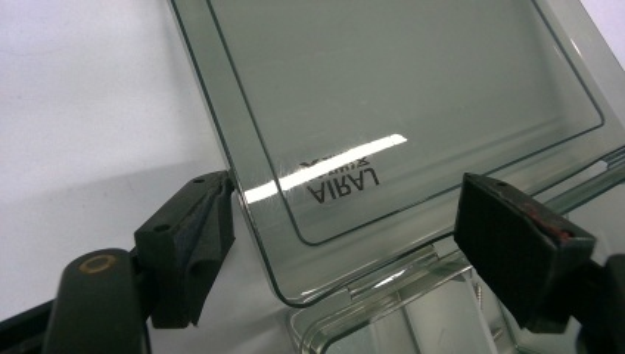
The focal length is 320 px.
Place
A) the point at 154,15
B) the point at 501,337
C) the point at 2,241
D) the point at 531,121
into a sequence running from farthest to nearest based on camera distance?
the point at 531,121 > the point at 501,337 > the point at 154,15 > the point at 2,241

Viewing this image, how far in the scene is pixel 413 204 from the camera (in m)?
0.137

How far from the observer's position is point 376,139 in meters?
0.135

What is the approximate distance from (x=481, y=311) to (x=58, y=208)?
166 mm

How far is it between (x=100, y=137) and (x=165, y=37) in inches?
1.65

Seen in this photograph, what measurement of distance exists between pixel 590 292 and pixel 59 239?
133 mm

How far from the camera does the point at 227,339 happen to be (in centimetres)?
10.7

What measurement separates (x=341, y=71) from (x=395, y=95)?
27 millimetres

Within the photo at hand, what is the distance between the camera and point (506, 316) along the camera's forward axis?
0.469ft

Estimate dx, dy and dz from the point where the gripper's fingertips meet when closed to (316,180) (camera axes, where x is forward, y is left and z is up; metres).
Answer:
(0.009, 0.008, 0.006)

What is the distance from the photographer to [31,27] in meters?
0.100

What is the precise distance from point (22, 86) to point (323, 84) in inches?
3.90

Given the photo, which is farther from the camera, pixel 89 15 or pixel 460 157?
pixel 460 157

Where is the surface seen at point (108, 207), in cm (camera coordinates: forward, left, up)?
(10.0, 6.5, -0.9)

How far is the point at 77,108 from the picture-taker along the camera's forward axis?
0.101m

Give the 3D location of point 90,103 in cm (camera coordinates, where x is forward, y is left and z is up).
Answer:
(10.3, 7.2, 2.4)

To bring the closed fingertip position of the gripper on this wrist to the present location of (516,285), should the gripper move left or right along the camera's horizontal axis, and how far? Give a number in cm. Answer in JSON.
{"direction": "right", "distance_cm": 3.6}

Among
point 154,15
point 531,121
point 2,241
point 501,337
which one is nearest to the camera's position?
point 2,241

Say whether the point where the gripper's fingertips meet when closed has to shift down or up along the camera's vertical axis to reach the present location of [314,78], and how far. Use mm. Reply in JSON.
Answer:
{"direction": "up", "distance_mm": 47}

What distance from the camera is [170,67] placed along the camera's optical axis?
0.113 metres

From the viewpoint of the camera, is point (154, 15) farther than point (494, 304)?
No

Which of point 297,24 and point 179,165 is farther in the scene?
point 297,24

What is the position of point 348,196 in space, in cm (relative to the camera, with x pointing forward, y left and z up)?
(12.6, -1.4, -0.8)

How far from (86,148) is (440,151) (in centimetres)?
13.8

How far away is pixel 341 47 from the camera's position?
136 millimetres

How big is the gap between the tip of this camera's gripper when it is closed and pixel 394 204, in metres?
0.031

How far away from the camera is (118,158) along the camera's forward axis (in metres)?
0.103
